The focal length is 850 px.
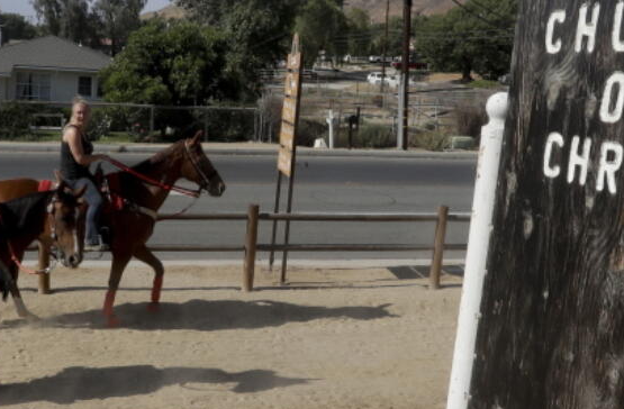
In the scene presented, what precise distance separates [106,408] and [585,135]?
481 centimetres

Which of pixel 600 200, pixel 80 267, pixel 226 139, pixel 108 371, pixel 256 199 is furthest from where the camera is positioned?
pixel 226 139

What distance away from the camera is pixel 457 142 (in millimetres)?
35325

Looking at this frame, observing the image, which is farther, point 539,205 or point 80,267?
point 80,267

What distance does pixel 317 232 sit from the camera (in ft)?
49.2

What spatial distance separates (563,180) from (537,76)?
0.47 m

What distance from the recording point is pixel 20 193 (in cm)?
952

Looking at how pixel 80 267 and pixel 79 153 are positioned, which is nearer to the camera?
pixel 79 153

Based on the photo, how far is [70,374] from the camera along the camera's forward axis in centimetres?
739

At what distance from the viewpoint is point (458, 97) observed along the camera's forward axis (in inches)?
2159

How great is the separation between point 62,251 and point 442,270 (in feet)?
17.1

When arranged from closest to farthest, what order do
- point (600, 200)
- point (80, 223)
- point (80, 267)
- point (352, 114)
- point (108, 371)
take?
point (600, 200), point (108, 371), point (80, 223), point (80, 267), point (352, 114)

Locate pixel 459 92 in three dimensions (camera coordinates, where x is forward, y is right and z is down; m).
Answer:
(60.57, 10.45, -7.91)

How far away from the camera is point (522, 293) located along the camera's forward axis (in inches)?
131

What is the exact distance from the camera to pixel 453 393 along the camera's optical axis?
13.0ft

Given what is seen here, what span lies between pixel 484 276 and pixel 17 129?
30.4 m

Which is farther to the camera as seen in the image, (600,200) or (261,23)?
(261,23)

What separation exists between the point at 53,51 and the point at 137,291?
37.2 metres

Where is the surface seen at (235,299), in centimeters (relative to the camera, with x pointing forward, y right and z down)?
(1010, -90, 113)

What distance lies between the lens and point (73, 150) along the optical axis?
903 cm

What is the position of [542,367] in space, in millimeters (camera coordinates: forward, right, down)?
(3142, 857, 608)

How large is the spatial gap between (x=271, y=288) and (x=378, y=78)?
70869mm

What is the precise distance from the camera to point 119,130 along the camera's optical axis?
33678 millimetres
